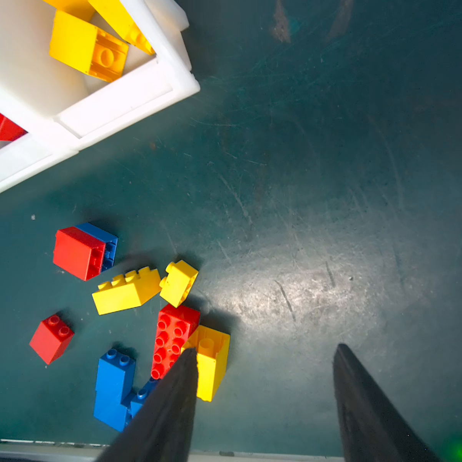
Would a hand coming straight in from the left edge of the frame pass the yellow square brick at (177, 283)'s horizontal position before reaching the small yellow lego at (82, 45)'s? No.
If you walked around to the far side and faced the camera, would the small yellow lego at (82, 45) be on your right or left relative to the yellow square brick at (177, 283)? Right.
